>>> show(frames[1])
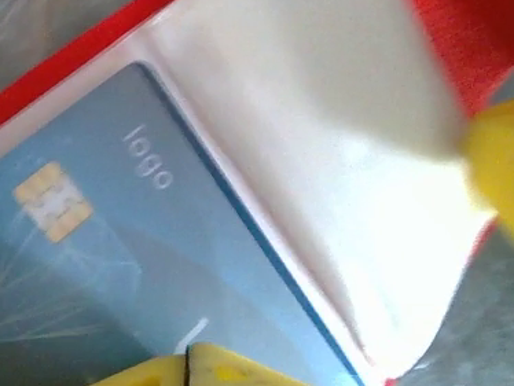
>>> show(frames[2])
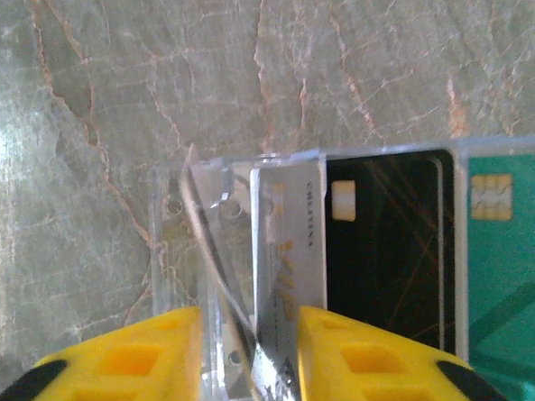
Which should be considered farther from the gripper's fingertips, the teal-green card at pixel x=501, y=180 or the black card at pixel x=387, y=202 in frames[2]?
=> the teal-green card
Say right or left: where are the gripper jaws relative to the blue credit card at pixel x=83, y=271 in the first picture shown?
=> right
